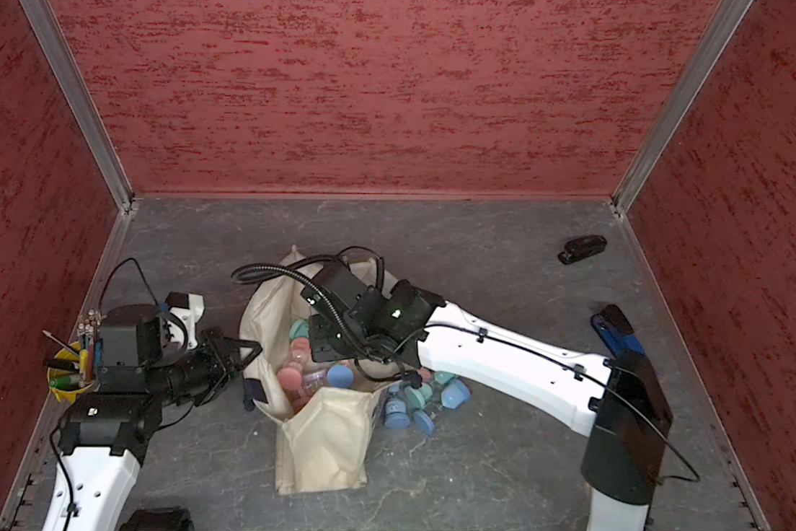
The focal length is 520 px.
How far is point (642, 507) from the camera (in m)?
0.486
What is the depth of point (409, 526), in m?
0.796
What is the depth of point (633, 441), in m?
0.444
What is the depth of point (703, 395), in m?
0.985
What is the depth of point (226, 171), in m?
1.211
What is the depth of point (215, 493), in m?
0.825
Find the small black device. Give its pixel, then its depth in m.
(577, 249), 1.100 m
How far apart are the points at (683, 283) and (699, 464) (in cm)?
35.9
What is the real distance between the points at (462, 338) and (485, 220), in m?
0.704
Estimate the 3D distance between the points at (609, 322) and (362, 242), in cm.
51.4
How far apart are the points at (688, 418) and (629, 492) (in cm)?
54.6
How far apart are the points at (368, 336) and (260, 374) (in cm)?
21.9
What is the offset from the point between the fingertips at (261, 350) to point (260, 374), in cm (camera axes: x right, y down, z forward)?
0.2, 2.9, -1.6
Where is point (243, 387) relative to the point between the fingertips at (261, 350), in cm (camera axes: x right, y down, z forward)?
-1.6, 3.9, -4.9
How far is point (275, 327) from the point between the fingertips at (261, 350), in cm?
8.4
